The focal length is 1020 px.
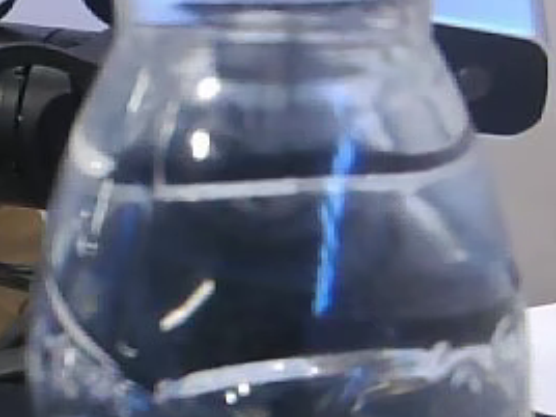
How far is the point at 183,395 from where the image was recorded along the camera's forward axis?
0.07 meters

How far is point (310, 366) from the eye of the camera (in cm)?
7.3

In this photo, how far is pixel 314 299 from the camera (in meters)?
0.07

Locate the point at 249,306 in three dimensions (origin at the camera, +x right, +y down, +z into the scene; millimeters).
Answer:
(-2, 7, 73)

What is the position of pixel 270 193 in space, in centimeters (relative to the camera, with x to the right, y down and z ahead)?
(-0.1, -0.1, 7.3)

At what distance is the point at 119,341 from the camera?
75 mm

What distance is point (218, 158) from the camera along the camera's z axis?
0.07 meters

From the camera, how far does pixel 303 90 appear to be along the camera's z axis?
74mm

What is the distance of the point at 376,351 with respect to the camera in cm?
7.4

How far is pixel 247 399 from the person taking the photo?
7.3cm

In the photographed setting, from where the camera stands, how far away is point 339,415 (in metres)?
0.07
